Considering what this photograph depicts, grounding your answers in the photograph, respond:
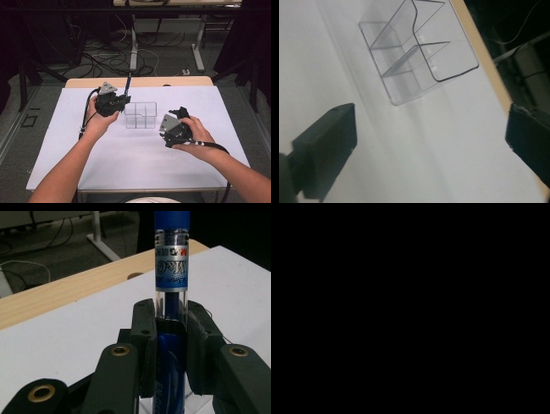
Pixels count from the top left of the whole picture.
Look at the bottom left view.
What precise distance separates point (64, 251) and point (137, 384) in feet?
5.863

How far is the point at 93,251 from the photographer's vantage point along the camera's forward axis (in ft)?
5.672

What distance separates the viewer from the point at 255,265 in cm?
49.3

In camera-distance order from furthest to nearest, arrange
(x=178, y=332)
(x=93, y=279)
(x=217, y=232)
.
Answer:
(x=217, y=232), (x=93, y=279), (x=178, y=332)

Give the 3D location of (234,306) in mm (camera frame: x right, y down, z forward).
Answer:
(180, -10, 384)

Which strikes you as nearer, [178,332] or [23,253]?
[178,332]

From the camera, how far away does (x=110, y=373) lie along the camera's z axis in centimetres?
6.4

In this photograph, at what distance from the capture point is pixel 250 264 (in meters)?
0.497

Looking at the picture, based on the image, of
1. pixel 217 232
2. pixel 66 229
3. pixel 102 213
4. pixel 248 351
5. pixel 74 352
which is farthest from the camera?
pixel 102 213

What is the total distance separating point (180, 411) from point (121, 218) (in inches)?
90.82

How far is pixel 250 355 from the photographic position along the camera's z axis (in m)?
0.069

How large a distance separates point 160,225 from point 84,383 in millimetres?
69

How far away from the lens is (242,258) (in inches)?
20.26

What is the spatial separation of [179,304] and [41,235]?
200.7 centimetres

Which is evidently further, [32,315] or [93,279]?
[93,279]

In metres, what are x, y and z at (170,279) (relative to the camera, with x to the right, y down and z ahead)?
(0.015, -0.014, 0.095)

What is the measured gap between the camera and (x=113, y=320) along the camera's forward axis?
0.349 meters

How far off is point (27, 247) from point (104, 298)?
158.8 cm

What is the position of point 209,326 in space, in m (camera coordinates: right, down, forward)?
(0.030, 0.006, 0.086)

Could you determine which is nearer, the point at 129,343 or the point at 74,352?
the point at 129,343

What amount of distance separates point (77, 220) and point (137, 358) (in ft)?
7.365

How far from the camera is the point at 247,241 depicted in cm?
82.6

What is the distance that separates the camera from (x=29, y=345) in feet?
1.012
